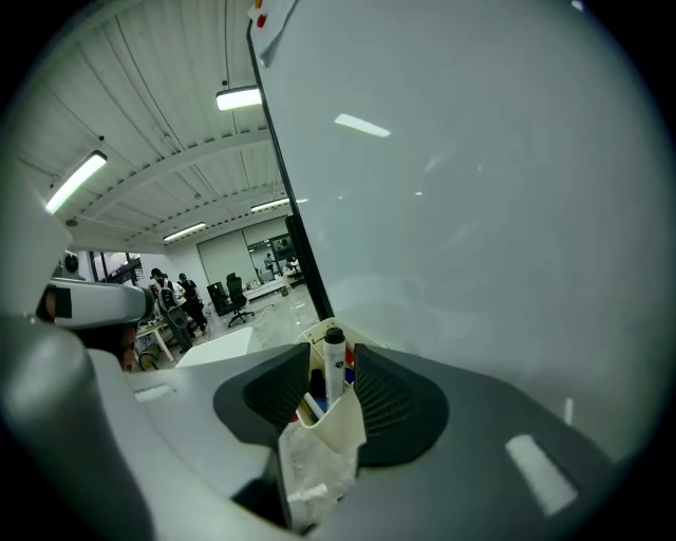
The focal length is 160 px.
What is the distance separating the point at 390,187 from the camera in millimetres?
87

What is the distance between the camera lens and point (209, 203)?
2813 millimetres

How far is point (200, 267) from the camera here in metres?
3.330

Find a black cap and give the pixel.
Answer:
[334, 336]

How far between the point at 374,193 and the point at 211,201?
4.078m

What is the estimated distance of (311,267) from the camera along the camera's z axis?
23.6cm

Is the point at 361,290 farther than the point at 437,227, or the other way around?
the point at 361,290

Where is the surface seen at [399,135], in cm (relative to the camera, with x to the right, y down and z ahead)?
(3.4, -7.0, 6.7)

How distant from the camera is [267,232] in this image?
380.4cm

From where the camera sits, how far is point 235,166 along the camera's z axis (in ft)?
7.029

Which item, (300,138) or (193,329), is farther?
(193,329)

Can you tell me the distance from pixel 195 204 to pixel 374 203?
408.3 centimetres

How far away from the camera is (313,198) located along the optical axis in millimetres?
169

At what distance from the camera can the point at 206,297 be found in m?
3.520

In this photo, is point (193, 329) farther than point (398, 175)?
Yes

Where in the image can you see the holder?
(332, 423)

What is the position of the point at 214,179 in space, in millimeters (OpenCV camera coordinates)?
(-2127, -1546, 2185)

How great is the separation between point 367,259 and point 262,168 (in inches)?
132.11

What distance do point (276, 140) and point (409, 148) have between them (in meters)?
0.227
